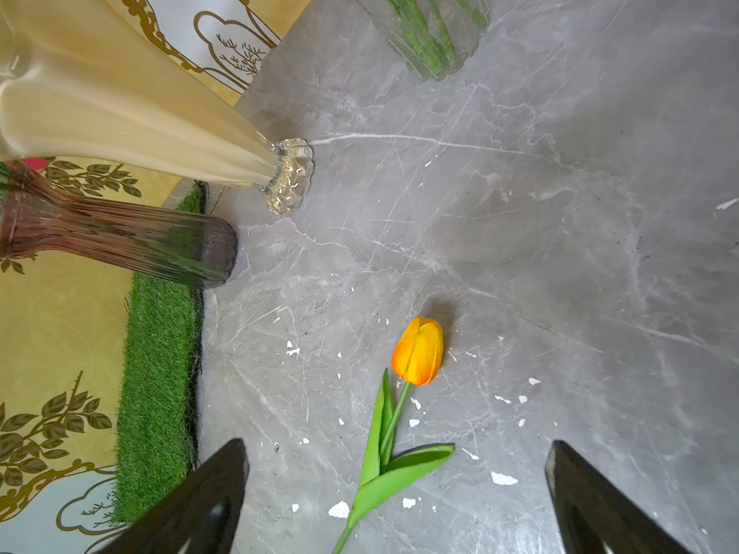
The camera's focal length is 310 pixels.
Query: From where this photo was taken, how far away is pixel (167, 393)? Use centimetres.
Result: 52.2 centimetres.
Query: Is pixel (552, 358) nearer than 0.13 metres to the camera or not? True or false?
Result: False.
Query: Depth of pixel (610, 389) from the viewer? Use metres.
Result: 0.164 metres.
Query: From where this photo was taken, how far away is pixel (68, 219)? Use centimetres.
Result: 36.0 centimetres.
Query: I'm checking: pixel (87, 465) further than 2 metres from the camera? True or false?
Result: False.
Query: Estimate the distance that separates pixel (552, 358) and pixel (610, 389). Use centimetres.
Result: 3.2 centimetres.
